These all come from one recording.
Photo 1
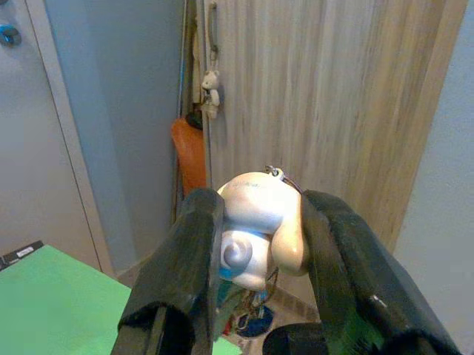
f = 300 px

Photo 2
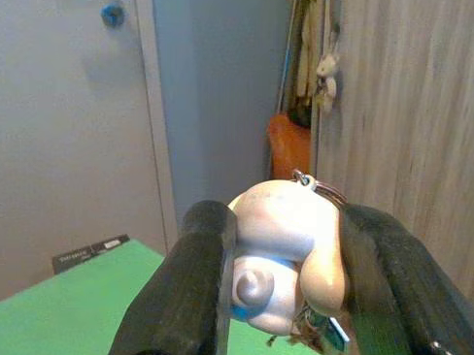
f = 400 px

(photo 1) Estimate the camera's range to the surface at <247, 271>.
Roughly 9.6 cm from the viewpoint.

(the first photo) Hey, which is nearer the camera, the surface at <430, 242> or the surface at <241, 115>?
The surface at <430, 242> is closer to the camera.

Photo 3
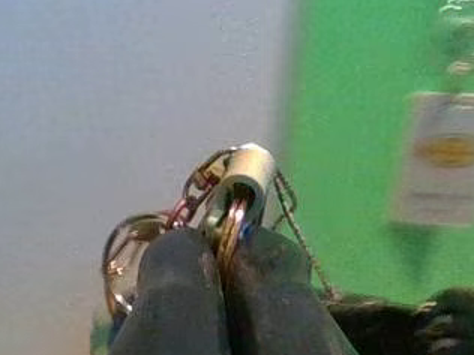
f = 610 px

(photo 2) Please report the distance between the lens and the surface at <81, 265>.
Estimated at 67.2 cm.

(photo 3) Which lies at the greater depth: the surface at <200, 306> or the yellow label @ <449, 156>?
I'd go with the yellow label @ <449, 156>.

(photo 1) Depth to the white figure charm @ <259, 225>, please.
Around 9.8 cm.

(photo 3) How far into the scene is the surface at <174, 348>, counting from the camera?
6.5 cm.

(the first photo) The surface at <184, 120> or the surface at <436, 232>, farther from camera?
The surface at <184, 120> is the farther one.

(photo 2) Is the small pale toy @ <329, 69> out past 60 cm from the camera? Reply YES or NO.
YES.

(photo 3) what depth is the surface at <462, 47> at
I'd say 38.8 cm.

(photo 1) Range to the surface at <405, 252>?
Looks like 46.7 cm.

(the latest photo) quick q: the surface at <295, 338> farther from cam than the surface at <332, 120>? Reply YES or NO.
NO.

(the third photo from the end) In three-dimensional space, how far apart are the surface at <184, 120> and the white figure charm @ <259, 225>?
It comes to 100.6 cm.

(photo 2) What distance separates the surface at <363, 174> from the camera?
Estimated at 83.7 cm.

